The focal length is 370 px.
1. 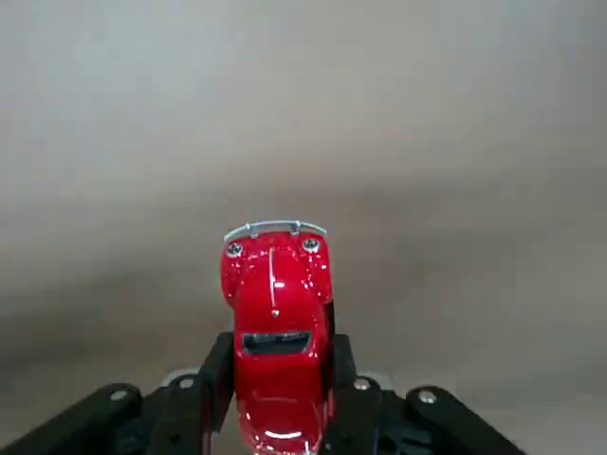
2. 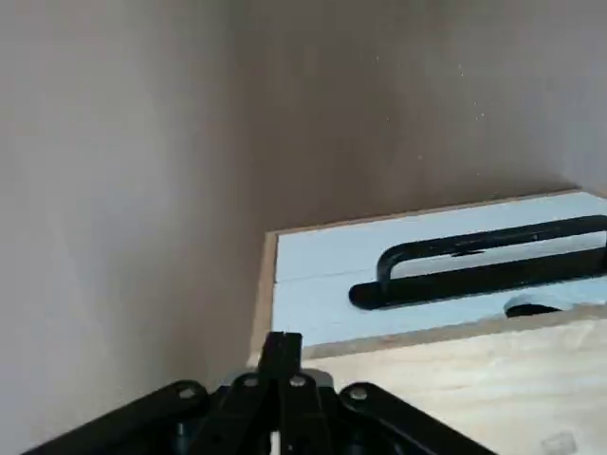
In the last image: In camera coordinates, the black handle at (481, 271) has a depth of 247 mm.
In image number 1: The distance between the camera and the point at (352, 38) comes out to 281 mm.
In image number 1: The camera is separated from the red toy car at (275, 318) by 128 mm.
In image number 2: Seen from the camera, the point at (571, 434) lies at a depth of 234 mm.
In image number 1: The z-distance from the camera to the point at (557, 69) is 301 mm.
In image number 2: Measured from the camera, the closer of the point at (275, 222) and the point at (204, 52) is the point at (204, 52).
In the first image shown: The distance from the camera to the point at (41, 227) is 306 mm.
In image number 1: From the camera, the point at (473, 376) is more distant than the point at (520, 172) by 68 mm.
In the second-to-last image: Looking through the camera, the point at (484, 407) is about 410 mm away.
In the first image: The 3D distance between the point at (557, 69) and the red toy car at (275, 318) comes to 324 mm.
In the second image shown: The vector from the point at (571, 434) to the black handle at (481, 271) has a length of 115 mm.
